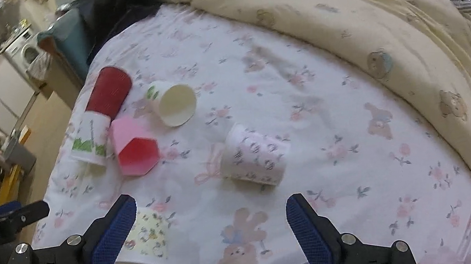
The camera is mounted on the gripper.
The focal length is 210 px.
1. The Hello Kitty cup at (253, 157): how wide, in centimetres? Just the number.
7.1
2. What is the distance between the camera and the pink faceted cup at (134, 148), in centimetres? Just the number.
27.7
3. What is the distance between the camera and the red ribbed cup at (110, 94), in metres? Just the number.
0.385
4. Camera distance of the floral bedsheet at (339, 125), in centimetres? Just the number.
26.6
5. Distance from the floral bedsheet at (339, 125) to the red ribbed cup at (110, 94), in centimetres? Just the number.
41.4
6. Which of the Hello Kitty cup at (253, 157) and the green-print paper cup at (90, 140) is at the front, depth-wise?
Hello Kitty cup
